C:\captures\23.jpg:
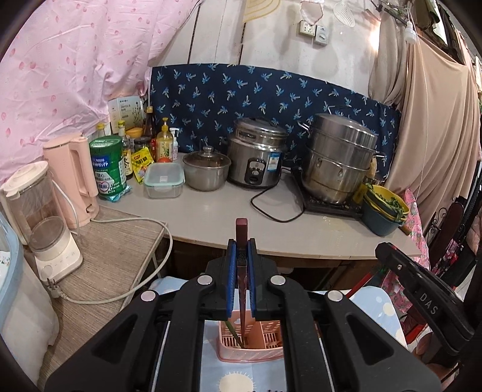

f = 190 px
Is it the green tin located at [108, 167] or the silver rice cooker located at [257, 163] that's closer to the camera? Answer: the green tin
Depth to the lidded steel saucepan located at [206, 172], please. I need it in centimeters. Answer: roughly 65 centimeters
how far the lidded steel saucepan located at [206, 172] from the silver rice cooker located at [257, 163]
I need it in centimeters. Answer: roughly 19 centimeters
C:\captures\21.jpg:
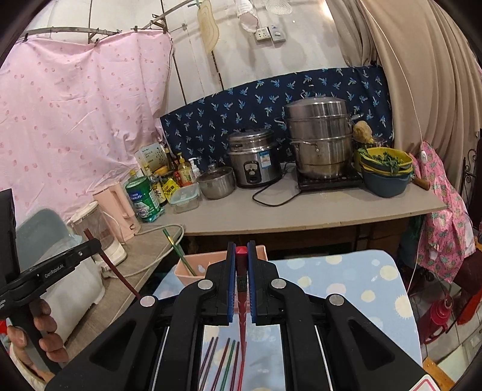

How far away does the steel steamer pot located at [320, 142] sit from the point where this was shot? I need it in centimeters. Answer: roughly 62 centimeters
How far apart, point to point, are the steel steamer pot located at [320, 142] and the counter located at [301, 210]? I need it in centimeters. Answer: roughly 26 centimeters
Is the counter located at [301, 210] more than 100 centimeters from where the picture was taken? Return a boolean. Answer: false
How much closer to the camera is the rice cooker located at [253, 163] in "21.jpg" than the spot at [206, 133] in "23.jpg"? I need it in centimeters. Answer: 14 centimeters
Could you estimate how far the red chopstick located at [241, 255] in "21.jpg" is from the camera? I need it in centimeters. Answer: roughly 11 centimeters
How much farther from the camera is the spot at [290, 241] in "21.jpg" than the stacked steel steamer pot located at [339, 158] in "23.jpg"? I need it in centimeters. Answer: 15 centimeters
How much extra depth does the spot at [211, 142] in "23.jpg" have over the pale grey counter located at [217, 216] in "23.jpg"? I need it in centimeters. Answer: roughly 41 centimeters
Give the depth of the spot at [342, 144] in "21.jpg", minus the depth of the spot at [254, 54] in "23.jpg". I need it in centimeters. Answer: -17 centimeters
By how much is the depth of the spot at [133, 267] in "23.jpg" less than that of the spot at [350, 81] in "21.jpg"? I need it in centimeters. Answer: 41 centimeters
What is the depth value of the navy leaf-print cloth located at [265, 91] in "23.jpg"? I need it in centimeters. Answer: roughly 79 centimeters
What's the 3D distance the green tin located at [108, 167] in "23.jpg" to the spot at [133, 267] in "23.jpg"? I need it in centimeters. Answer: roughly 34 centimeters
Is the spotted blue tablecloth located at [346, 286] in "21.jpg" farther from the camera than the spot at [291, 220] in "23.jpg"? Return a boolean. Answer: false
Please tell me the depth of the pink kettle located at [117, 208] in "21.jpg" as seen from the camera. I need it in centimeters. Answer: roughly 63 centimeters
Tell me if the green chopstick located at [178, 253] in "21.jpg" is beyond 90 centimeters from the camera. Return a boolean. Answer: false
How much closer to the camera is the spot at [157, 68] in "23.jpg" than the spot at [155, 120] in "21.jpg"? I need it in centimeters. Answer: 34 centimeters
